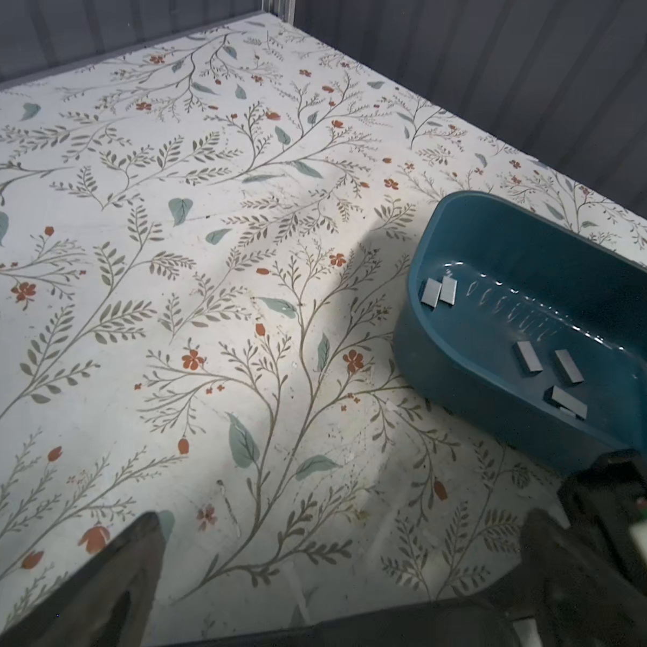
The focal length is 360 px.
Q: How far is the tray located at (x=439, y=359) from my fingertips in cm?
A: approx 12.6 cm
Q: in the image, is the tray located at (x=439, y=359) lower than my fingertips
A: no
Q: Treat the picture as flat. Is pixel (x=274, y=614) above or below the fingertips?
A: below
